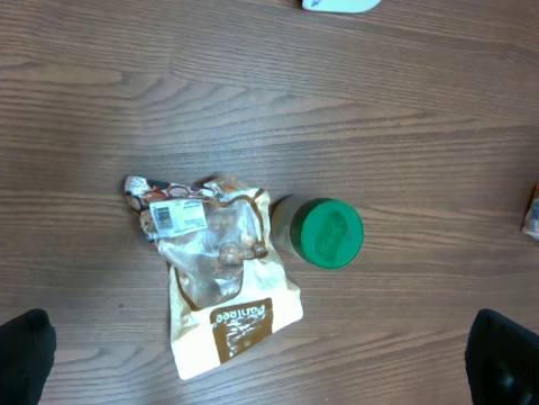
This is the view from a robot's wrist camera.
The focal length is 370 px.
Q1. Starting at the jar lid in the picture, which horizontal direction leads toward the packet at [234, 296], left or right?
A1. left

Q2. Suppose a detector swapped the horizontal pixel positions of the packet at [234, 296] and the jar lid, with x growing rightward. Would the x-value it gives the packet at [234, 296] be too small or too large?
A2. too large

